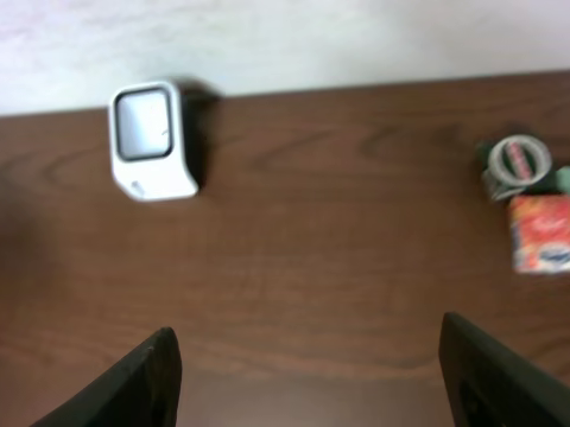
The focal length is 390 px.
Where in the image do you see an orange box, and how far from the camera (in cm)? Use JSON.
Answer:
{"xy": [545, 231], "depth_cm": 36.1}

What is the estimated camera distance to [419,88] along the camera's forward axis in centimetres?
47.6

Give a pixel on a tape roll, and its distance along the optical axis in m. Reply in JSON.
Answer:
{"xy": [520, 160], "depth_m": 0.391}

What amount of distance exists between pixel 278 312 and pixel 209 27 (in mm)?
321

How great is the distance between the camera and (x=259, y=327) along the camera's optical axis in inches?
16.42

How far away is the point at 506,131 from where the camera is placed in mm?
434

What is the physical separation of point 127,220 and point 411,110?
383 mm

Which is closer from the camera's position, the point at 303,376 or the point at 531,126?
the point at 303,376

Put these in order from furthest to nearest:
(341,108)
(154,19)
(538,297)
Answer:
1. (341,108)
2. (154,19)
3. (538,297)

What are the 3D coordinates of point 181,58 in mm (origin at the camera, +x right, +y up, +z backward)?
(-126, 189, -472)

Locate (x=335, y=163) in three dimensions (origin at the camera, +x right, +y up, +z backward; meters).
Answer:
(0.062, 0.061, -0.465)

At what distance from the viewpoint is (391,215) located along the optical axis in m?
0.429

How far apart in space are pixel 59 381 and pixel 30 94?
1.289 ft

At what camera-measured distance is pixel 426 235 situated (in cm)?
41.2

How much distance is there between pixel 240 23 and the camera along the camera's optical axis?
1.364ft

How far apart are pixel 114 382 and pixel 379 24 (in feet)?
1.408

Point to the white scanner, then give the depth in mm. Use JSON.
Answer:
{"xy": [153, 141], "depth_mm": 444}

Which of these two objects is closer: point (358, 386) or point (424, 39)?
point (358, 386)

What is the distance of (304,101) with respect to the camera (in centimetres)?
50.6

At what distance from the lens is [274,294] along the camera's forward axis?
426 mm
